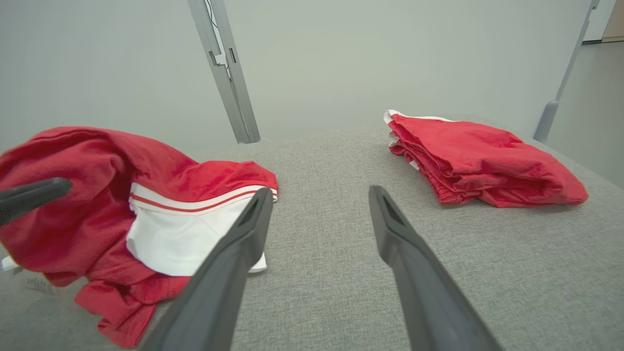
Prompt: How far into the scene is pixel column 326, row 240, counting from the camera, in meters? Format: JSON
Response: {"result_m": 0.228}

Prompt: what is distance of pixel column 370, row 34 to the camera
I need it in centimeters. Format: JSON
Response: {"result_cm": 61.8}

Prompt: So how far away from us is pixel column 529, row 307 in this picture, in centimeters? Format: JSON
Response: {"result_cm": 16.4}

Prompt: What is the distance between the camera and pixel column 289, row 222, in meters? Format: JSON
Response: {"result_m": 0.252}

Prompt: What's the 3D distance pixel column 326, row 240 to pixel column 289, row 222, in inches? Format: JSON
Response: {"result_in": 1.8}

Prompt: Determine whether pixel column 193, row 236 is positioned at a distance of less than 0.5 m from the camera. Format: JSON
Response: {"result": true}

